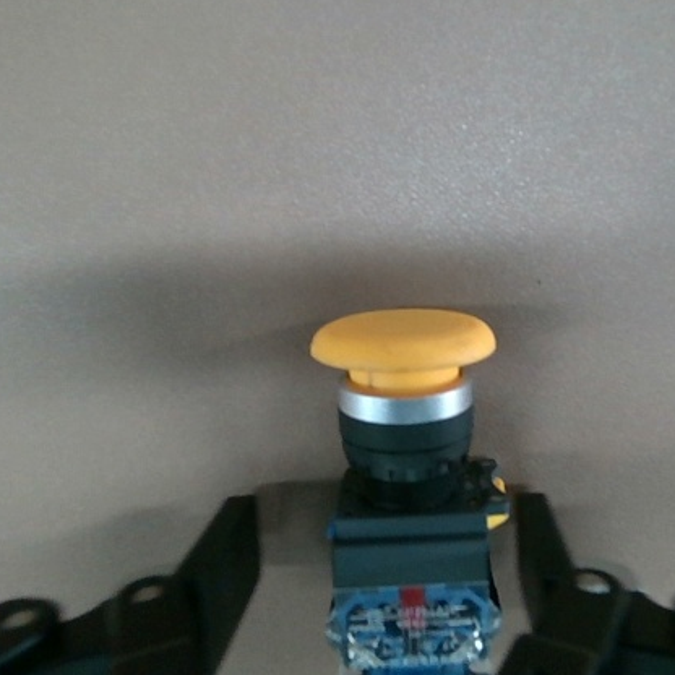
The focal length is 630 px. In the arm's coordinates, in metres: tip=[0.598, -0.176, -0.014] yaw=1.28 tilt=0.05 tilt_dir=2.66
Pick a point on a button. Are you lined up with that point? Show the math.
Button: pixel (404, 453)
Where the gripper would land: (386, 519)
Gap right in the picture ≈ 0.006 m
Gap up in the picture ≈ 0.028 m
Picture right, in the arm's axes = (cos(yaw), sin(yaw)) = (cos(1.28), sin(1.28)) = (0.287, 0.958)
Picture up, in the arm's axes = (-sin(yaw), cos(yaw)) = (-0.958, 0.287)
Move = gap right * picture right + gap up * picture up = 0.006 * (0.287, 0.958) + 0.028 * (-0.958, 0.287) = (-0.025, 0.014) m
Goal = tip + move = (0.598, -0.176) + (-0.025, 0.014) = (0.573, -0.162) m
Length of the move = sqrt((-0.025)^2 + 0.014^2) = 0.029 m
Lined up (within 0.02 m)? 0.029 >= 0.02, so no
